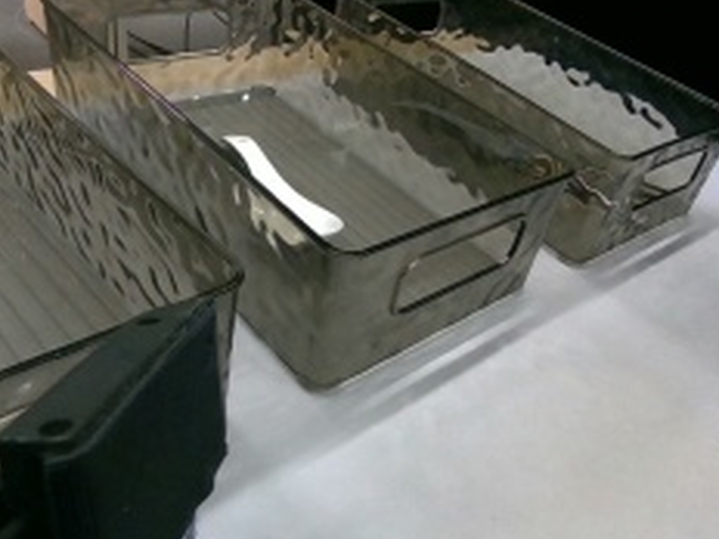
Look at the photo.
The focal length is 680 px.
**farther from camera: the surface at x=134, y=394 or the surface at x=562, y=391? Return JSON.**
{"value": "surface at x=562, y=391"}

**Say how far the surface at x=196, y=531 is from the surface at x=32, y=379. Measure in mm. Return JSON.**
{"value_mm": 84}

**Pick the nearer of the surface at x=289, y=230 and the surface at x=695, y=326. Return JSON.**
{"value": "surface at x=289, y=230"}

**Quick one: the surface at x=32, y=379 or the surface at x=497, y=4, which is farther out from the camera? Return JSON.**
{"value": "surface at x=497, y=4"}

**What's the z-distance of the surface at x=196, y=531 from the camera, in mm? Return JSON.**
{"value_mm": 234}

